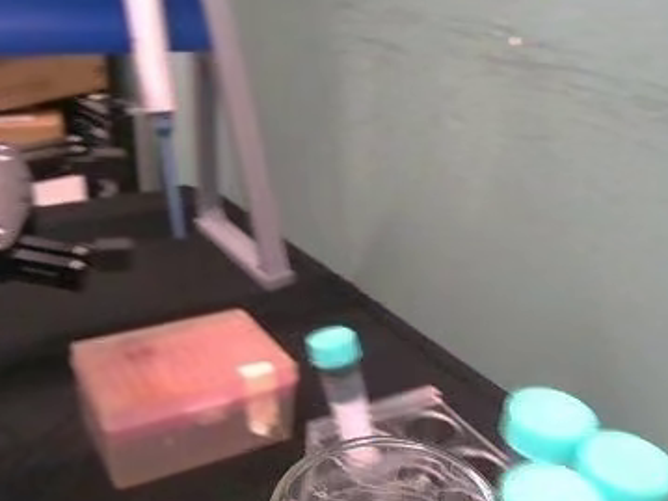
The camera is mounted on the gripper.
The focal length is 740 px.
Say which is nearer to the lens: the point at (x=536, y=127) or the blue bar near (x=10, y=2). -> blue bar near (x=10, y=2)
Along the viewing direction, how far away is the point at (x=53, y=120), in cm? Just the number. -> 203.8
What's the distance to the point at (x=337, y=390) from the camera position, in cm? Just the number. -> 33.2
Which one is less deep in the scene, the point at (x=222, y=500) or the point at (x=460, y=170)? -> point at (x=222, y=500)
